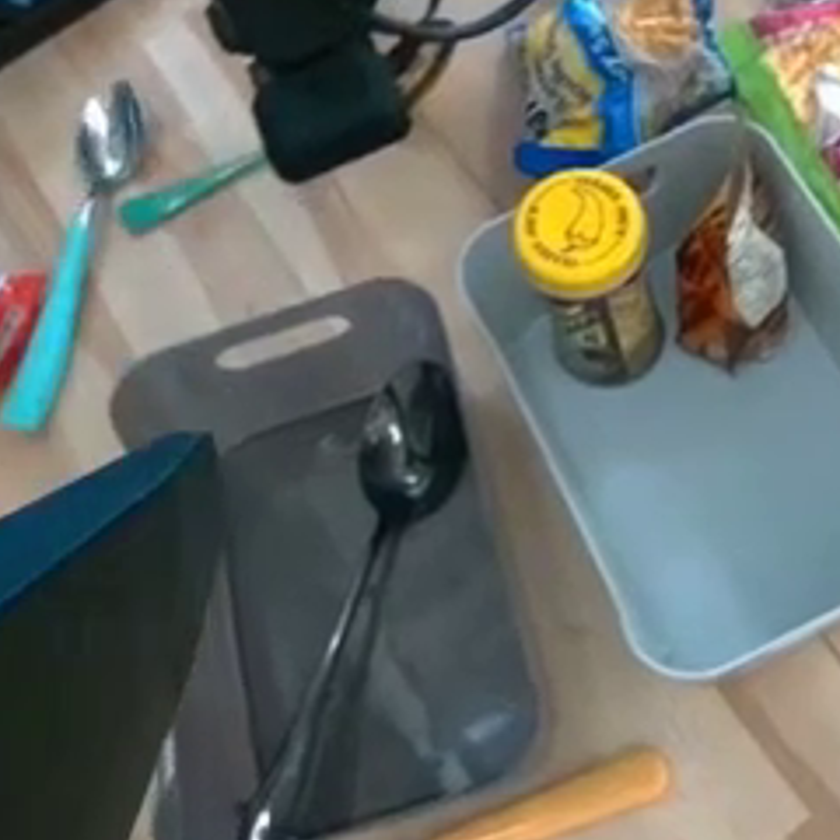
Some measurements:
How wide is the yellow-lidded jar where the fingers would close on it? Answer in mm.

39 mm

what depth is the teal handle at (33, 397) at
Answer in mm.

548 mm

Work out how far the spoon at (110, 134) is from the teal handle at (33, 397). Answer in mm.

151 mm

Between the spoon at (110, 134) and the yellow-lidded jar, which is further from where the shot was taken?

the spoon

